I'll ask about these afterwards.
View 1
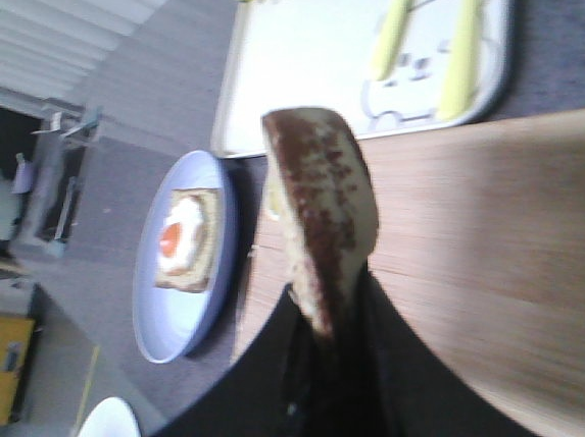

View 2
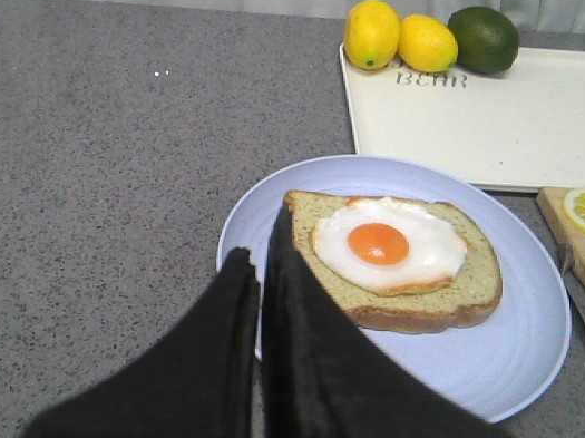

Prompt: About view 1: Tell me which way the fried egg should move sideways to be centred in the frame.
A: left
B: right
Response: B

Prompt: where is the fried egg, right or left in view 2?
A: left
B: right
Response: B

